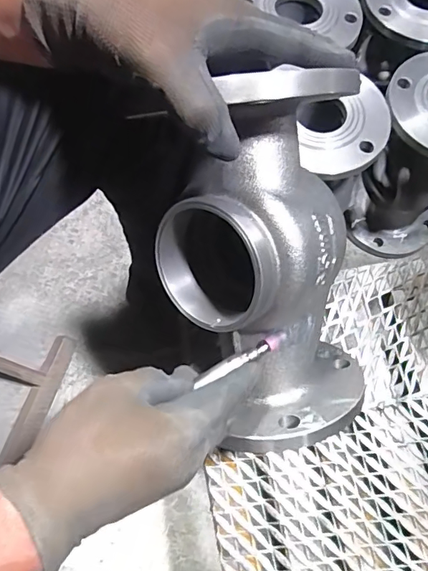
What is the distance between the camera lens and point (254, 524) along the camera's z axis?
1.518ft

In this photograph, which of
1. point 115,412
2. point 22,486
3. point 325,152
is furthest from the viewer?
point 325,152

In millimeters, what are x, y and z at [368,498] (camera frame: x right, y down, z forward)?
(166, 225, 472)

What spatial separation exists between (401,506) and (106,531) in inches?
15.82

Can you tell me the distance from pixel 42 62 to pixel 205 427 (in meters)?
0.265

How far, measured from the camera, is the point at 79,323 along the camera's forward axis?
2.491ft

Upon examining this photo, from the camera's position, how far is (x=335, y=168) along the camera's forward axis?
54.2cm

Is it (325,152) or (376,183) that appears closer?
(325,152)

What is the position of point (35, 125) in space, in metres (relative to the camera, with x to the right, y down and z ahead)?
(-0.134, -0.122, 0.365)

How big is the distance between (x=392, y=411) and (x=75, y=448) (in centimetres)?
37.0

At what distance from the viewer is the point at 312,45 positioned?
0.964ft

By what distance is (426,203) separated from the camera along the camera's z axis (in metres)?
0.663

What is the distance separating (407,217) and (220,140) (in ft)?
1.913

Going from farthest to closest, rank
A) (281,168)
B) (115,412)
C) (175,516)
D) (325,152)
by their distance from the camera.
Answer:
(175,516), (325,152), (281,168), (115,412)

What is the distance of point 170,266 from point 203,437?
13.8cm

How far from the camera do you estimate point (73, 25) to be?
0.279 meters

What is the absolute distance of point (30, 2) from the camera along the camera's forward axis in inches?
10.90

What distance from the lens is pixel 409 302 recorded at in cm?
55.1

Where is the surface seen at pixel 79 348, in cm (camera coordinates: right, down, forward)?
(-20.6, 10.0, 74.4)

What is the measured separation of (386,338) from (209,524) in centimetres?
36.3

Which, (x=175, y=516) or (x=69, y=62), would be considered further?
(x=175, y=516)

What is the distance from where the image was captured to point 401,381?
1.697ft
